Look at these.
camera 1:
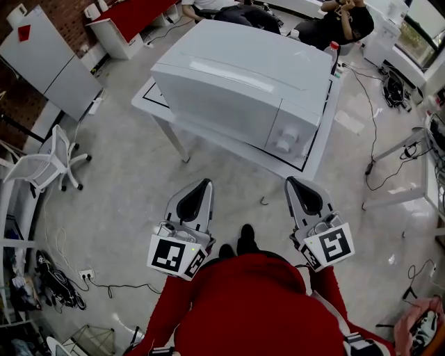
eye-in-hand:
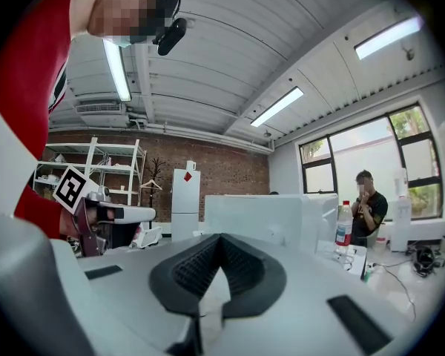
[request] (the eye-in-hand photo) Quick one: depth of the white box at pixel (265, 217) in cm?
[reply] 20 cm from the camera.
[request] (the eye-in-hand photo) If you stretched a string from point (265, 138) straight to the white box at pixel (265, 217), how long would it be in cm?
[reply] Just about 363 cm.
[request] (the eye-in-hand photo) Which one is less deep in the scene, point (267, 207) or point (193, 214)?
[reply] Point (267, 207), by the look of it.
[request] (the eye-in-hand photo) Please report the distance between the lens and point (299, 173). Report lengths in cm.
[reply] Somewhere near 277 cm.
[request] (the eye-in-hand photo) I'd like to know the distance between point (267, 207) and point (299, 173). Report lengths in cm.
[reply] About 331 cm.
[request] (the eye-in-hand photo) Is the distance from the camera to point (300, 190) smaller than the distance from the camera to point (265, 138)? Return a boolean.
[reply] True
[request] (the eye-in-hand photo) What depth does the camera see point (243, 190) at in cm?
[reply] Looks like 320 cm.
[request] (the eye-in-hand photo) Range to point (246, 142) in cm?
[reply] 296 cm or so.
